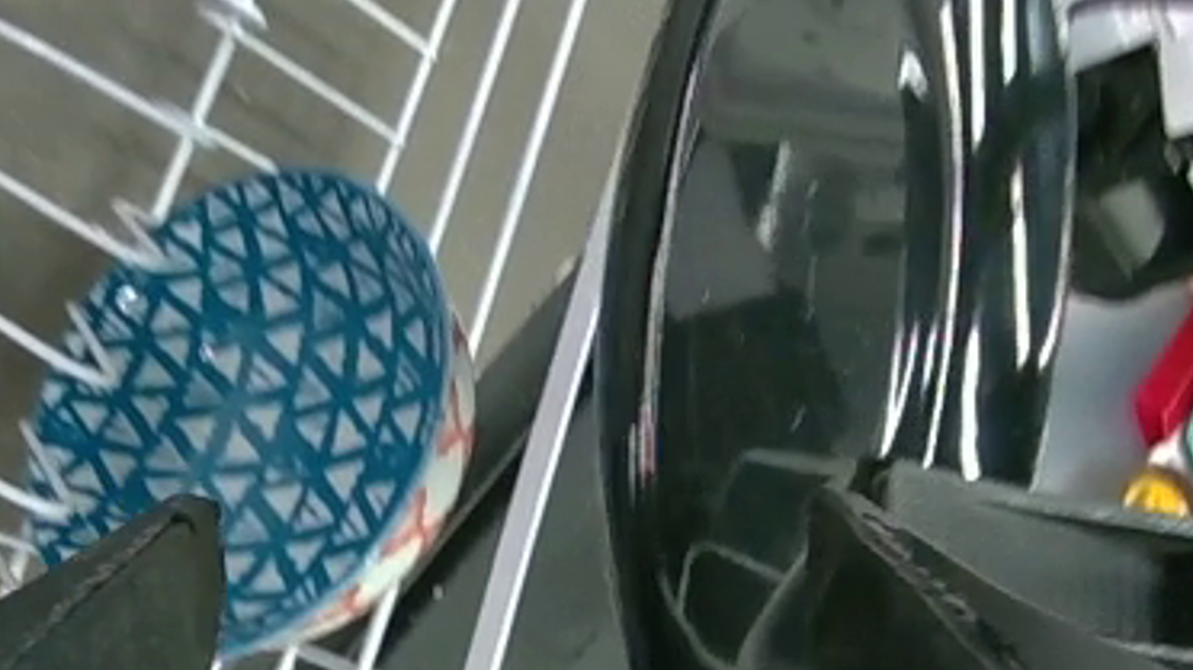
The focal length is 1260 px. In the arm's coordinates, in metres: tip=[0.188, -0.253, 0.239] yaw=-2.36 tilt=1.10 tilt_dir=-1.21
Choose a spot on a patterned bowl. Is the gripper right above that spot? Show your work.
Patterned bowl: pixel (287, 357)
Going straight down, the gripper lands at: (508, 522)
Error right in the picture ≈ 0.056 m, after correcting for the viewing angle (in raw pixels, the point is left of the landing spot)
Error up in the picture ≈ 0.033 m
Picture right, in the arm's axes = (cos(yaw), sin(yaw)) = (cos(-2.36), sin(-2.36)) = (-0.710, -0.704)
Picture up, in the arm's axes = (-sin(yaw), cos(yaw)) = (0.704, -0.710)
Move = error right · picture right + error up · picture up = 0.056 · (-0.710, -0.704) + 0.033 · (0.704, -0.710) = (-0.017, -0.063) m
New position = tip + move = (0.188, -0.253) + (-0.017, -0.063) = (0.171, -0.316) m
Distance to move = √((-0.017)² + (-0.063)²) = 0.065 m
Lined up (within 0.02 m)? 0.065 ≥ 0.02, so no
